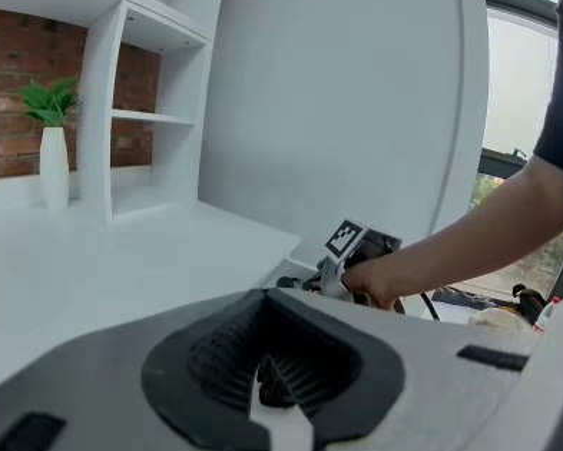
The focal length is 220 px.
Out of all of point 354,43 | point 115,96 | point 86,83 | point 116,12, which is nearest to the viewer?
point 116,12

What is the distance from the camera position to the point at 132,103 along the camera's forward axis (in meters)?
0.602

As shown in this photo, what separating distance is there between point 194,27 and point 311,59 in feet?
1.529

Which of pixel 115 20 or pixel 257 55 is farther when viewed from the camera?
pixel 257 55

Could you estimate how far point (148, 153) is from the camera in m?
0.749

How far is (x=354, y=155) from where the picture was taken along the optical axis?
0.751 m

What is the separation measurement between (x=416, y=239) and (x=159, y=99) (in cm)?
105.7

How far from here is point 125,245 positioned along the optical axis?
1.242 ft

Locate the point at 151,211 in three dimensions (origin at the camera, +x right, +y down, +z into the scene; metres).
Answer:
(-0.355, -0.030, 0.532)

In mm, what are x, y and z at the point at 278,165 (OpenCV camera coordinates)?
(-10, -250, 879)

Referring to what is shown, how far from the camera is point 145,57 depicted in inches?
21.81

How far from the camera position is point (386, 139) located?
69.2 cm

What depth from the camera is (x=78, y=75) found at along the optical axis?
38.8 cm

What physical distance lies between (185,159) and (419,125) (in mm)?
795

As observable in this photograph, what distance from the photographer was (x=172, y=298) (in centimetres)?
30.7

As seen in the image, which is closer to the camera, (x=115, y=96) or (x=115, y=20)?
(x=115, y=20)

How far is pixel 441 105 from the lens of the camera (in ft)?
1.903

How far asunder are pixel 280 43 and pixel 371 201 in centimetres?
74.1

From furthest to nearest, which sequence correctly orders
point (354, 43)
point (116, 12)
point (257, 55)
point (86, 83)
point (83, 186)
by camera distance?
point (257, 55), point (354, 43), point (83, 186), point (86, 83), point (116, 12)

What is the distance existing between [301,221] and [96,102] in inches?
31.71

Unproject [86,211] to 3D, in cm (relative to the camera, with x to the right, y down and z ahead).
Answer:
(-50.5, -1.8, 44.1)

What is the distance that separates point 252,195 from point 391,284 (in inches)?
31.00

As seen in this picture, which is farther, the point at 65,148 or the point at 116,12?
the point at 65,148
